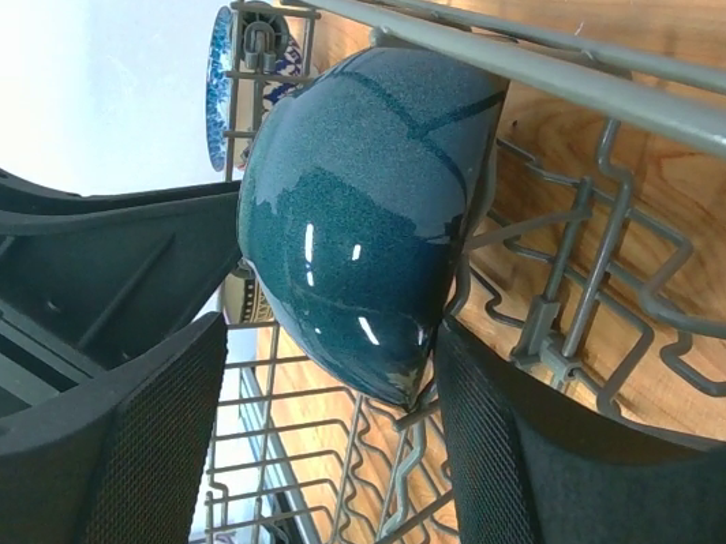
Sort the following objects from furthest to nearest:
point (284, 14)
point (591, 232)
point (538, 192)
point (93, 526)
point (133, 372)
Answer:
point (284, 14), point (538, 192), point (591, 232), point (133, 372), point (93, 526)

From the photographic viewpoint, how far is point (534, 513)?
0.07 metres

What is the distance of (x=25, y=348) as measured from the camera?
0.19m

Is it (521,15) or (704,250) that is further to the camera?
(521,15)

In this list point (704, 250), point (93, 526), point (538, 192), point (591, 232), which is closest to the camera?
point (93, 526)

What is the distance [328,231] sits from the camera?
5.58 inches

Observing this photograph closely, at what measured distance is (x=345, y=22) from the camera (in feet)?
1.24

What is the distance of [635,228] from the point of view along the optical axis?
177 millimetres

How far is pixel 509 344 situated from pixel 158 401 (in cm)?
17.0

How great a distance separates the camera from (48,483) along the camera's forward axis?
62 millimetres

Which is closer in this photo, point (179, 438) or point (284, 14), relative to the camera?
point (179, 438)

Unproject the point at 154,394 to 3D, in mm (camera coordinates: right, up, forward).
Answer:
(-33, -20, 94)

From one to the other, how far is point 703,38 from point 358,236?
0.347ft

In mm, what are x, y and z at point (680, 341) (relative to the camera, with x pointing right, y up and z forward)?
(88, -19, 165)

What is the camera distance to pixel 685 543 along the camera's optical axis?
0.144ft

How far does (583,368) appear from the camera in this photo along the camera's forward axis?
20.2 cm

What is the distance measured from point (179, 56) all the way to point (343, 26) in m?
0.28

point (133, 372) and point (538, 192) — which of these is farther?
point (538, 192)

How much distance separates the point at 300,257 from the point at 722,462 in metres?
0.11

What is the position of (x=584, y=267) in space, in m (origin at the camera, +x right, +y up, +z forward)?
(0.074, 0.002, 0.198)

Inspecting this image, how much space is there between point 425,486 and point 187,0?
0.51 m

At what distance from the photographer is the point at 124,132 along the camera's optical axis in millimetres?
608
